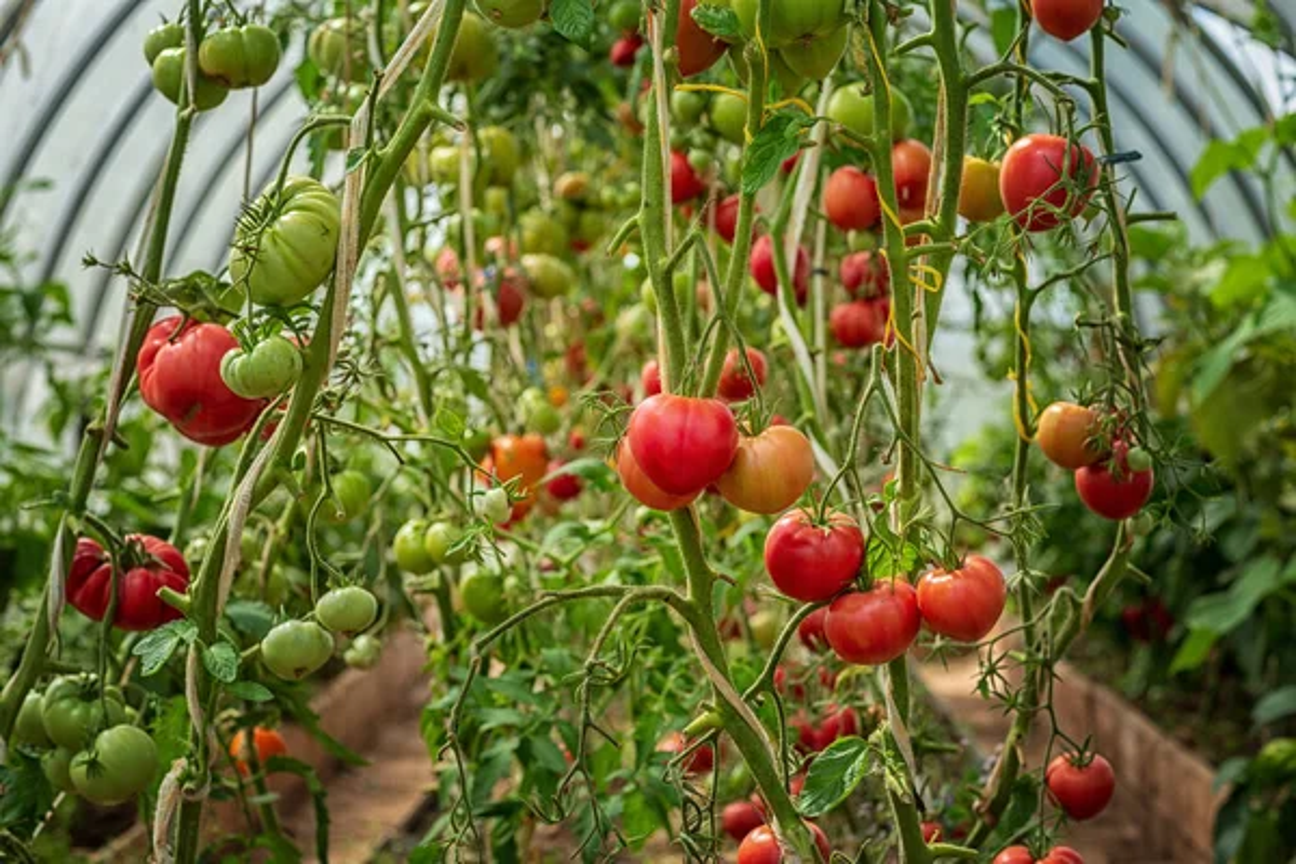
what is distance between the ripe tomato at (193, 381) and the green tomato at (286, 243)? approx. 0.13 m
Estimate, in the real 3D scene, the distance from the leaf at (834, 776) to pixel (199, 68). approx. 0.72 m
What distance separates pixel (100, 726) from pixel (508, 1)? approx. 0.65 m
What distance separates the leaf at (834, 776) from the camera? approx. 1.51 m
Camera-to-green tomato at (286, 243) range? approx. 1.49 m
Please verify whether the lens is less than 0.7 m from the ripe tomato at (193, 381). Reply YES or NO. NO
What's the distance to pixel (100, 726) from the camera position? approx. 1.70 m
